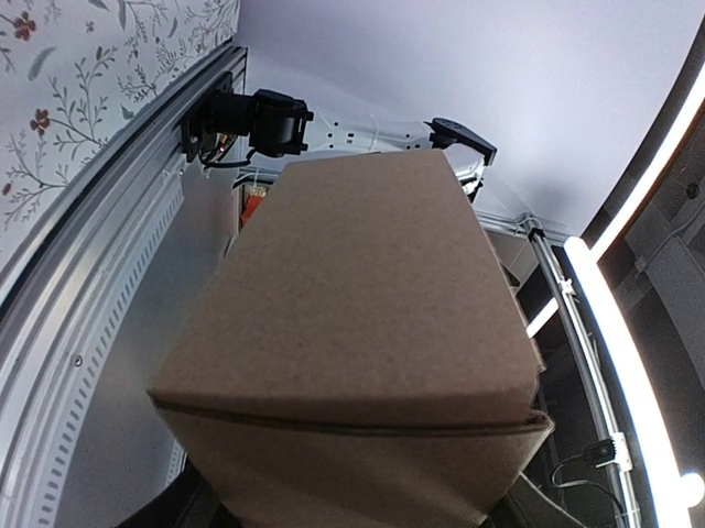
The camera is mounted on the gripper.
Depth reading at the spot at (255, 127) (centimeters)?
49.2 centimeters
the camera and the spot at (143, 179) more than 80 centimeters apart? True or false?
False
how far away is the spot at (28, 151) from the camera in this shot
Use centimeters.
16.6 centimeters
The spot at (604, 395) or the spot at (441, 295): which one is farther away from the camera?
The spot at (604, 395)
